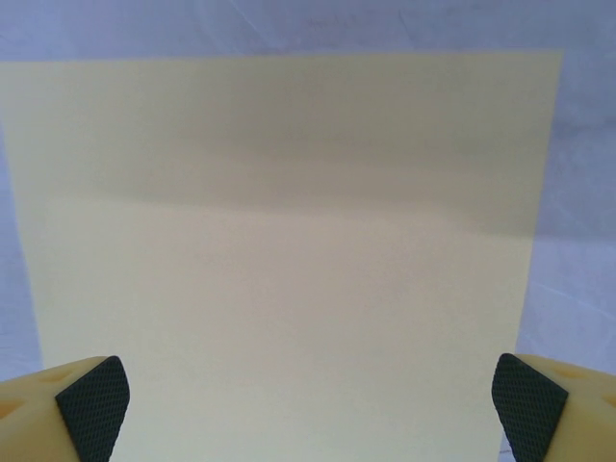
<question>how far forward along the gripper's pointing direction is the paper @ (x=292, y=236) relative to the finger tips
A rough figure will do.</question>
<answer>2 inches</answer>
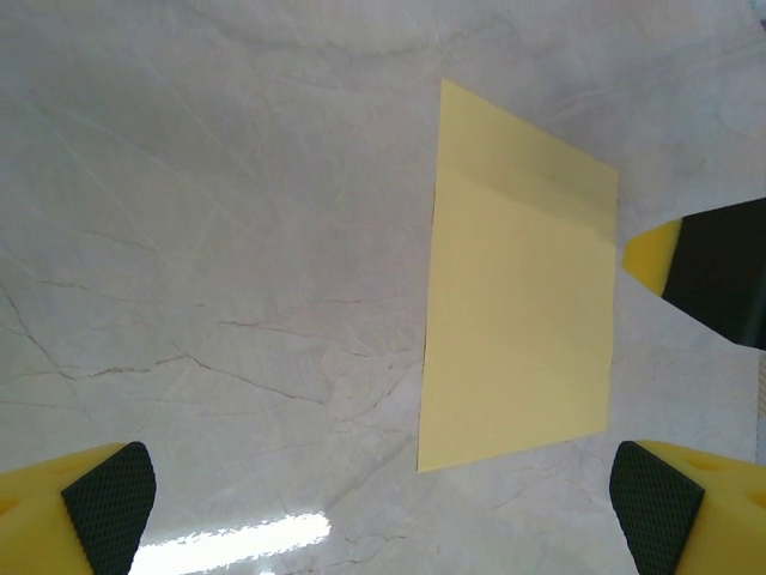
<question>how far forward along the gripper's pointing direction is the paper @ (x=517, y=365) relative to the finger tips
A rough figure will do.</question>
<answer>6 inches</answer>
